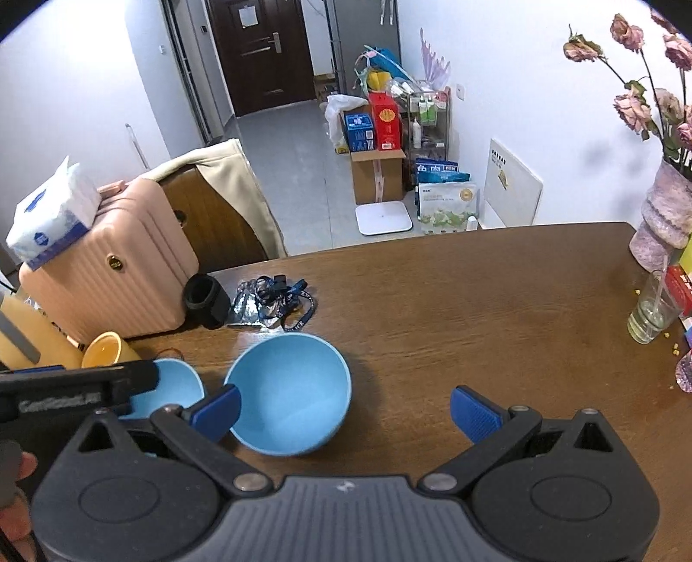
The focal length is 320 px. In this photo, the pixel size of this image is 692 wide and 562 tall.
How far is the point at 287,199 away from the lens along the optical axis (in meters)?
2.18

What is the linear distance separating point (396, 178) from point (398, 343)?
1.66 m

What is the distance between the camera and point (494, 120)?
3.807ft

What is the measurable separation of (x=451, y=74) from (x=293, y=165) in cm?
157.5

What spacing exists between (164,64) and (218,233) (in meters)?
2.78

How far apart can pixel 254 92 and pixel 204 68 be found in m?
0.96

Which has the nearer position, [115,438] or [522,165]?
[115,438]

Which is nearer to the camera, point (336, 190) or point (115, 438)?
point (115, 438)

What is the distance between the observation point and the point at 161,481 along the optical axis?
49 millimetres

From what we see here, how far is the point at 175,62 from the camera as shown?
211.4 centimetres

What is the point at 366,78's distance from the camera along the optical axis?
2.02m

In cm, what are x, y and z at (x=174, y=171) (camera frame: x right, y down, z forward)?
(-37.3, -30.3, 57.4)

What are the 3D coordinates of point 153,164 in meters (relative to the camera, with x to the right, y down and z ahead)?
(-1.647, -1.253, 2.153)

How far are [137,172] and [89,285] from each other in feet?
8.33

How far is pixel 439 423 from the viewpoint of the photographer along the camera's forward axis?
1.228ft

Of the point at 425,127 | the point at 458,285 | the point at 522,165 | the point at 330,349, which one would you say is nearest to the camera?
the point at 330,349

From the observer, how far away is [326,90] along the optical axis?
3.46m

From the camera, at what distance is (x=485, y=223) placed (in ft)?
5.07

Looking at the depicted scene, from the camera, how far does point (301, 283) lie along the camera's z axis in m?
0.50

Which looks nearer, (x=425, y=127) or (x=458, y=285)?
(x=458, y=285)

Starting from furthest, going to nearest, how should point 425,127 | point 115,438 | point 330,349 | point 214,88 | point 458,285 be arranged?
point 214,88 > point 425,127 > point 458,285 > point 330,349 > point 115,438

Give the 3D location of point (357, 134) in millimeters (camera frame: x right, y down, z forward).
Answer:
(52, -1016, 1647)

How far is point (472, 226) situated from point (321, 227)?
2.986 ft
